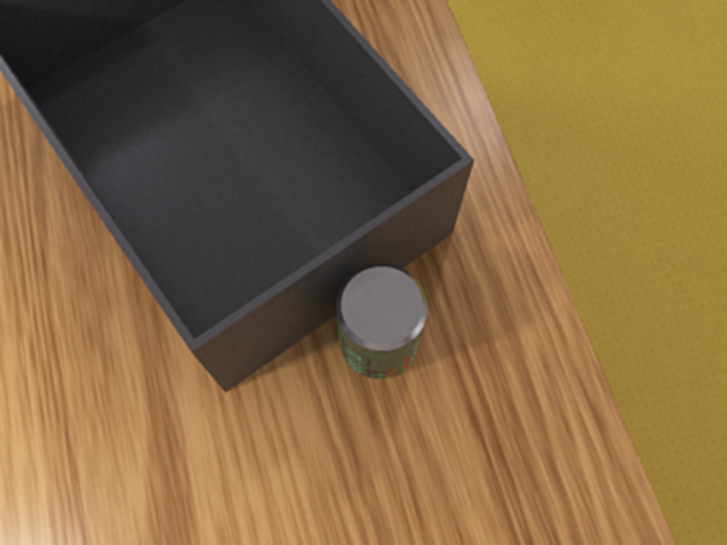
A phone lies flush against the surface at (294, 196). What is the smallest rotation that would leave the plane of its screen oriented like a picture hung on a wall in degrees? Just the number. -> 90
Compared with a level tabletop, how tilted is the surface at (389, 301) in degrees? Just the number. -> 0
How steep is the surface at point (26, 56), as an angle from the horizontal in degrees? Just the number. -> 90
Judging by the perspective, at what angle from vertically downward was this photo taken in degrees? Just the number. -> 21
